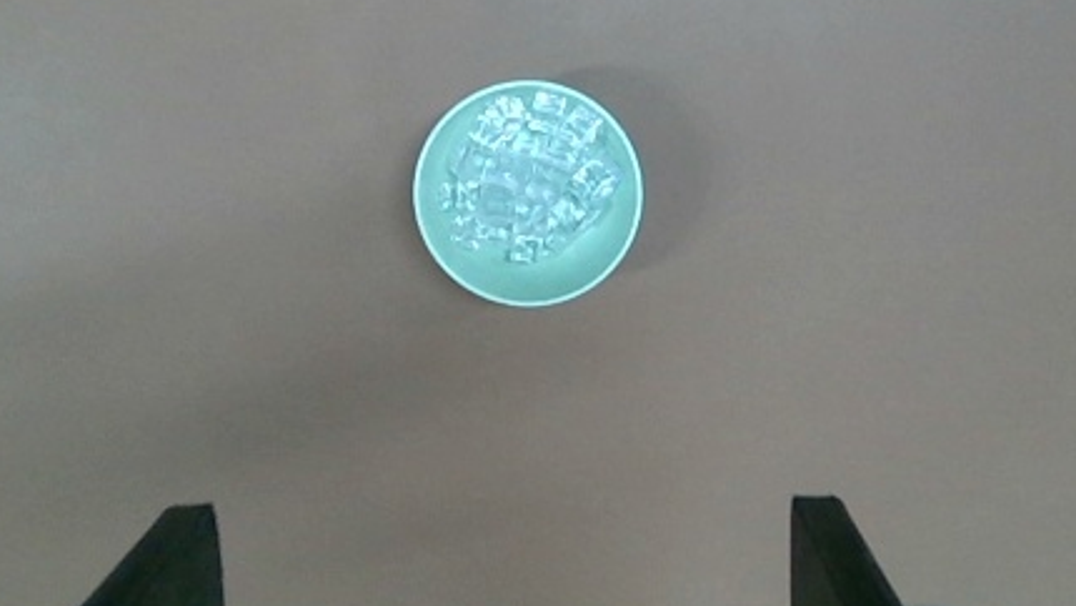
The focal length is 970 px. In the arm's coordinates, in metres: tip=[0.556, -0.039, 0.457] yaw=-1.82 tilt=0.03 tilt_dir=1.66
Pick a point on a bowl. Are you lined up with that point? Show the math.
Bowl: pixel (446, 236)
Spot straight below the gripper: (565, 172)
Offset right in the picture ≈ -0.074 m
Offset up in the picture ≈ -0.037 m
Picture right, in the arm's axes = (cos(yaw), sin(yaw)) = (cos(-1.82), sin(-1.82)) = (-0.247, -0.969)
Picture up, in the arm's axes = (-sin(yaw), cos(yaw)) = (0.969, -0.247)
Move = offset right * picture right + offset up * picture up = -0.074 * (-0.247, -0.969) + (-0.037) * (0.969, -0.247) = (-0.018, 0.081) m
Target = tip + move = (0.556, -0.039) + (-0.018, 0.081) = (0.538, 0.042) m
Length of the move = sqrt((-0.018)^2 + 0.081^2) = 0.083 m
Lined up (within 0.02 m)? 0.083 >= 0.02, so no
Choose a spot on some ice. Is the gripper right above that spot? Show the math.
Ice: pixel (524, 181)
Spot straight below the gripper: (565, 172)
Offset right in the picture ≈ -0.025 m
Offset up in the picture ≈ -0.005 m
Picture right, in the arm's axes = (cos(yaw), sin(yaw)) = (cos(-1.82), sin(-1.82)) = (-0.247, -0.969)
Picture up, in the arm's axes = (-sin(yaw), cos(yaw)) = (0.969, -0.247)
Move = offset right * picture right + offset up * picture up = -0.025 * (-0.247, -0.969) + (-0.005) * (0.969, -0.247) = (0.001, 0.025) m
Target = tip + move = (0.556, -0.039) + (0.001, 0.025) = (0.557, -0.014) m
Length of the move = sqrt(0.001^2 + 0.025^2) = 0.025 m
Lined up (within 0.02 m)? 0.025 >= 0.02, so no
